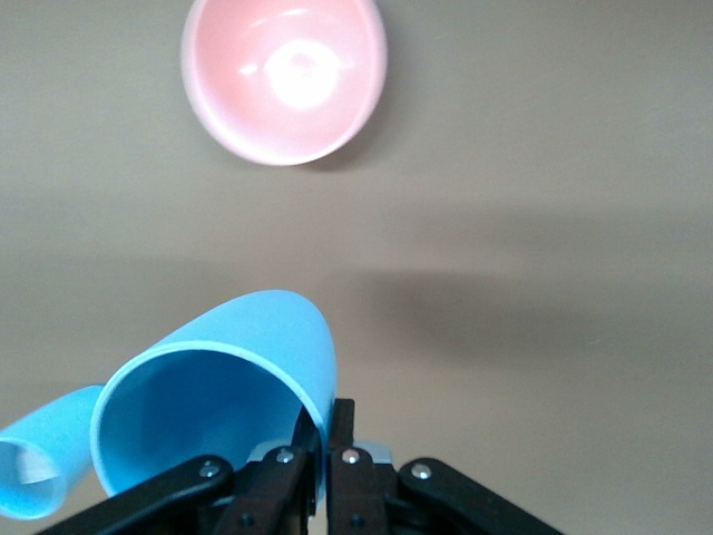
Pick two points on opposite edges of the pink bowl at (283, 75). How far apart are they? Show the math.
True span ≈ 13.9 cm
Edge pixels: (184, 82), (382, 82)
Span in the image = 382 − 184 = 198 px
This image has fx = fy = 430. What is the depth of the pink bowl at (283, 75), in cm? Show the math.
Distance = focal length × true span ÷ span in the image = 430 × 13.9 ÷ 198 = 30.2 cm
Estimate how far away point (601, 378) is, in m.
0.378
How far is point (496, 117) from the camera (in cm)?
33.3
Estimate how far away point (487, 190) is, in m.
0.348
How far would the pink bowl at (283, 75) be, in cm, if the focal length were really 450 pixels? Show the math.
Distance = focal length × true span ÷ span in the image = 450 × 13.9 ÷ 198 = 31.6 cm
